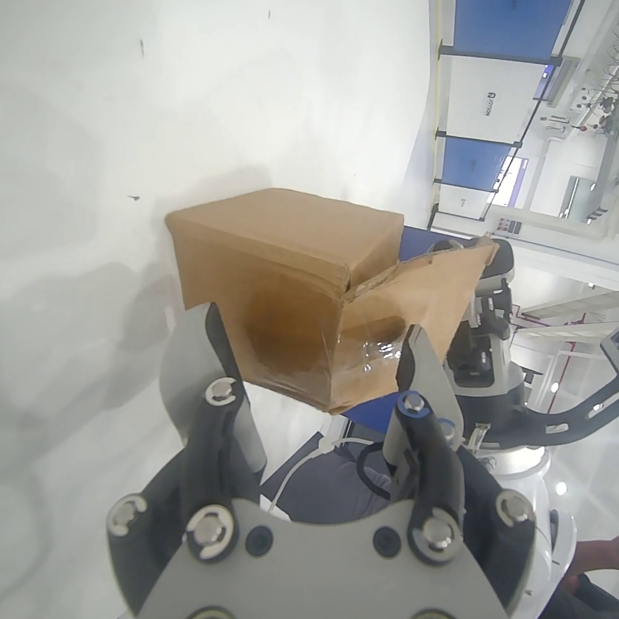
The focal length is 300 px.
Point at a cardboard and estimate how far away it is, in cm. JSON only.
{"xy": [317, 301], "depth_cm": 11.0}
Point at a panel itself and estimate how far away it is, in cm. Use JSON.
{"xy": [517, 28], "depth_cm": 249.6}
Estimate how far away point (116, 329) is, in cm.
11.6
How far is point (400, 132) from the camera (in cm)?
40.6
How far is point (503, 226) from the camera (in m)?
5.31
